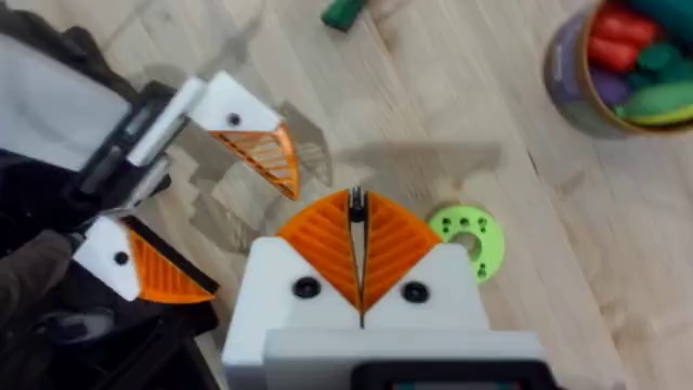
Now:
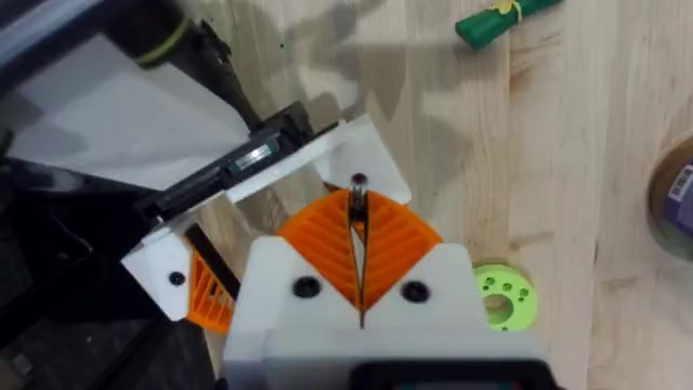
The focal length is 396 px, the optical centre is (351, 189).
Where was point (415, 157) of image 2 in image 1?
[334, 136]
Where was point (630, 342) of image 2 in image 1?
[613, 239]
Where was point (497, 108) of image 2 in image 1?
[385, 70]
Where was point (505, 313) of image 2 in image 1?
[478, 251]
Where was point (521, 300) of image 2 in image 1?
[483, 231]
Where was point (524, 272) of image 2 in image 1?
[478, 205]
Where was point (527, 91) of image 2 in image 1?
[403, 46]
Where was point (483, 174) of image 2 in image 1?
[399, 129]
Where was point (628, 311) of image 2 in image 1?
[593, 208]
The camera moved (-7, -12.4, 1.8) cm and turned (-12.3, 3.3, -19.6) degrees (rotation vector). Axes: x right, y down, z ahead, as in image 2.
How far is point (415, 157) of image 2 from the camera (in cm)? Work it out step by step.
Match in image 1: (334, 136)
Lens distortion: small
Without the rotation = (334, 136) rotated by (12.3, -3.3, 19.6) degrees = (345, 40)
Shift in y = 40 - 157 = -117 px
Pixels from centre = 40 - 189 = -149 px
Depth = (focal length * move down - pixels from centre * move ahead) / shift = (396 * (-12.4) - (-149) * 1.8) / (-117) = (-4910.4 - (-268.2)) / (-117) = -4642.2 / (-117) = 39.7 cm
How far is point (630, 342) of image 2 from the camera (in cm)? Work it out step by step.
Match in image 1: (613, 239)
Lens distortion: small
Without the rotation = (613, 239) rotated by (12.3, -3.3, 19.6) degrees = (560, 231)
Shift in y = 231 - 342 = -111 px
Pixels from centre = 231 - 189 = 42 px
Depth = (focal length * move down - pixels from centre * move ahead) / shift = (396 * (-12.4) - 42 * 1.8) / (-111) = (-4910.4 - 75.6) / (-111) = -4986 / (-111) = 44.9 cm
